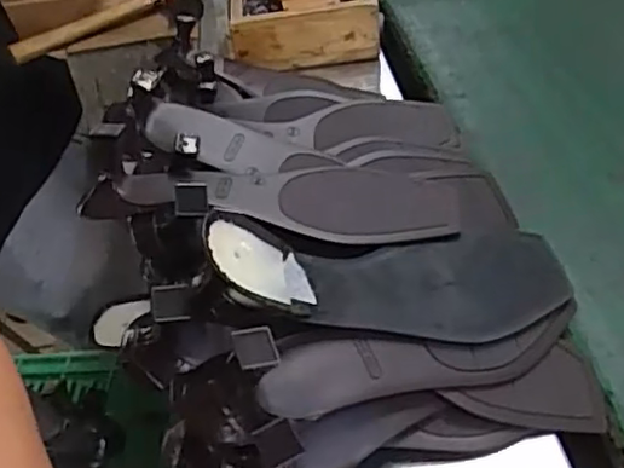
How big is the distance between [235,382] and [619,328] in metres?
0.253

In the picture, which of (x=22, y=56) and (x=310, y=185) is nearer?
(x=310, y=185)

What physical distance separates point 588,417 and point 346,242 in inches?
6.22

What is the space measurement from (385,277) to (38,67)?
694mm

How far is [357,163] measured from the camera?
52.3 cm

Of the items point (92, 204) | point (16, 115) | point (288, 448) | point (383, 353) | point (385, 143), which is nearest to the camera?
point (288, 448)

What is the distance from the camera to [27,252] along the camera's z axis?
86.1cm

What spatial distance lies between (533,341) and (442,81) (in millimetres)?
387

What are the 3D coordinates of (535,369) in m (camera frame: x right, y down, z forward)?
(0.121, 0.074, 0.431)

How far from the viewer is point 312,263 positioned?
1.387 ft

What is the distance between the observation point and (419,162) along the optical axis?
538 millimetres

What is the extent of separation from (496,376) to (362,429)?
0.267ft

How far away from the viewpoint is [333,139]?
1.856 ft

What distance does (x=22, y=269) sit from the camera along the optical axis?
860 millimetres

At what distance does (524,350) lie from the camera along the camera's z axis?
0.436 metres

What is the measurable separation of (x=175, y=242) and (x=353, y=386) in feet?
0.473

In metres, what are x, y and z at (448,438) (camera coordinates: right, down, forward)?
(0.069, 0.106, 0.404)

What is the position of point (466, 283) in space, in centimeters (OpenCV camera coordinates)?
(8.9, 2.9, 45.4)

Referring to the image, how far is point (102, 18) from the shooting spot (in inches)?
33.76

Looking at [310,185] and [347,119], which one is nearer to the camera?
[310,185]

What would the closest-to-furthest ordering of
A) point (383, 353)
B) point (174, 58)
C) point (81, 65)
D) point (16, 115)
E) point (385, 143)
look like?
1. point (383, 353)
2. point (385, 143)
3. point (174, 58)
4. point (81, 65)
5. point (16, 115)

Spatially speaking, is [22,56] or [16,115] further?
[16,115]

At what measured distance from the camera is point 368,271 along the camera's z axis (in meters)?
0.437
